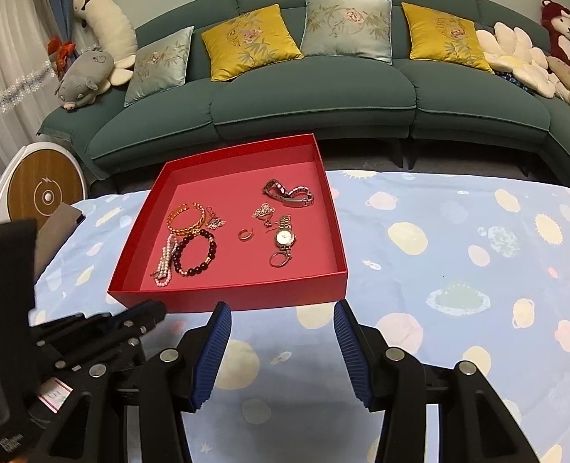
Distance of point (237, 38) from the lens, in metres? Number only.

0.915

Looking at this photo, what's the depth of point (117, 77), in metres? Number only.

1.022

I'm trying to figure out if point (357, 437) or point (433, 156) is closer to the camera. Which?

point (357, 437)

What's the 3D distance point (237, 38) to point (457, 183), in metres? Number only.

1.121

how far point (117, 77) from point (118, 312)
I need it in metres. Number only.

1.447

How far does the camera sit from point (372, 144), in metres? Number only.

1.087

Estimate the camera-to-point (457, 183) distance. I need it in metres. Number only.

0.307

